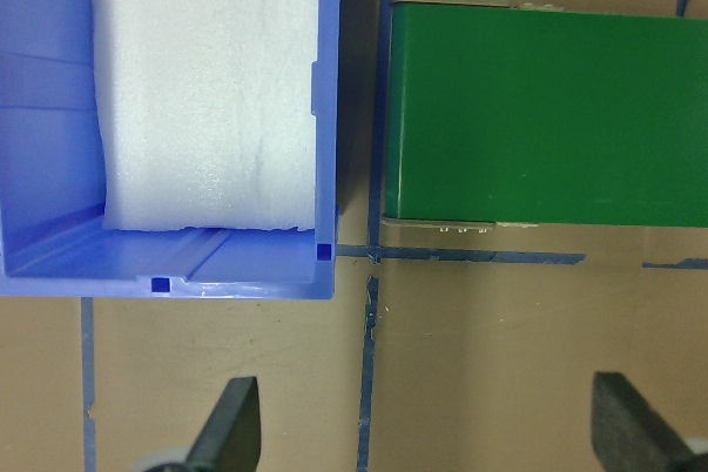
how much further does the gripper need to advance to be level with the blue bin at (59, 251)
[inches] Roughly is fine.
8
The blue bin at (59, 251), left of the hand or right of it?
left
